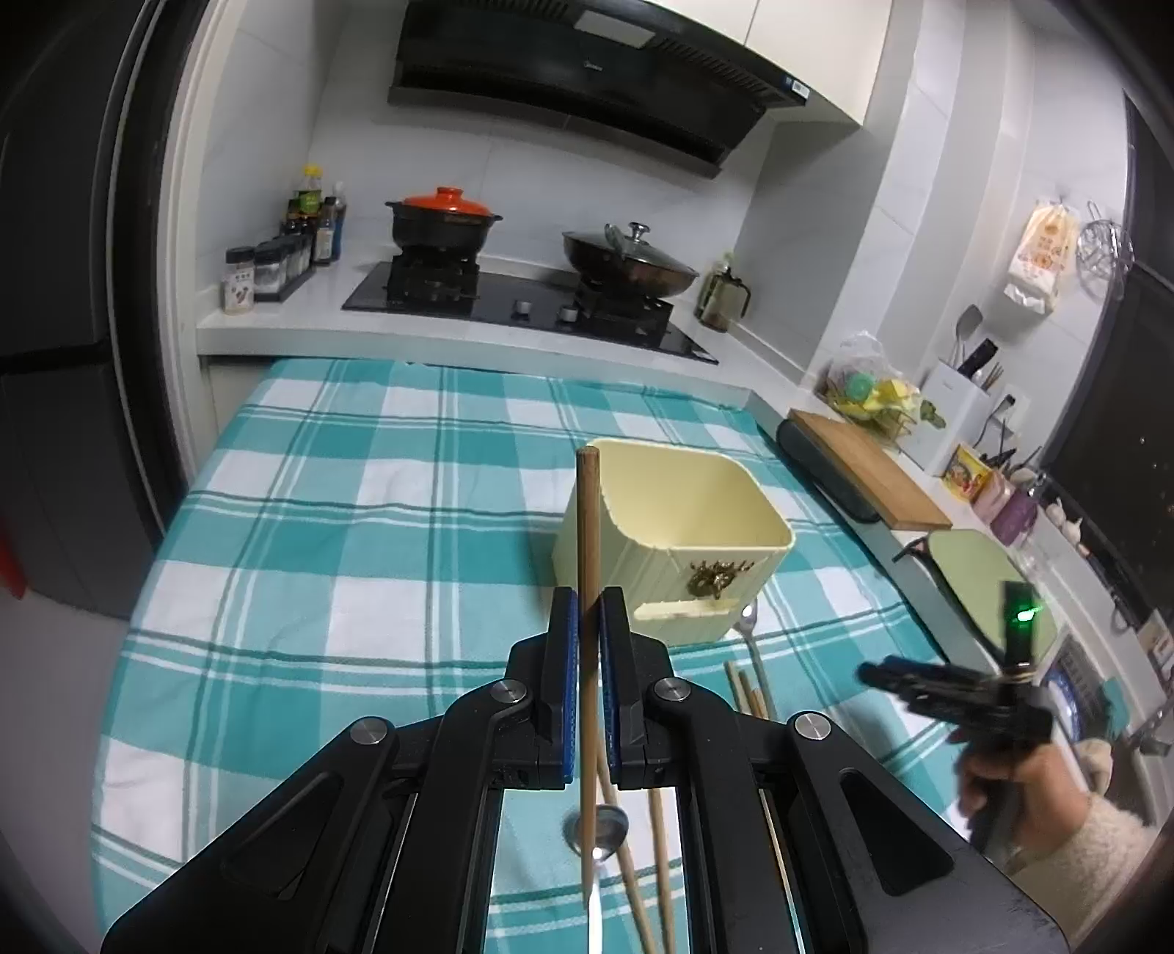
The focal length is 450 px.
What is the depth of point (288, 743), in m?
0.213
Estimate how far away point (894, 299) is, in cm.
88.6
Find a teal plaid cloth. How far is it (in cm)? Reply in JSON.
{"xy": [356, 555], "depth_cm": 35.7}
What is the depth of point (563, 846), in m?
0.217
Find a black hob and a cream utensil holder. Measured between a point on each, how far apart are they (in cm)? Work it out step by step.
Black hob: pixel (467, 293), depth: about 83.1 cm
Cream utensil holder: pixel (690, 534), depth: about 46.0 cm
Offset across the image: about 55.6 cm
Depth offset = 83.1 - 46.0 = 37.1 cm
Straight-line distance = sqrt(offset across the image^2 + depth offset^2) = sqrt(55.6^2 + 37.1^2) = 66.8 cm
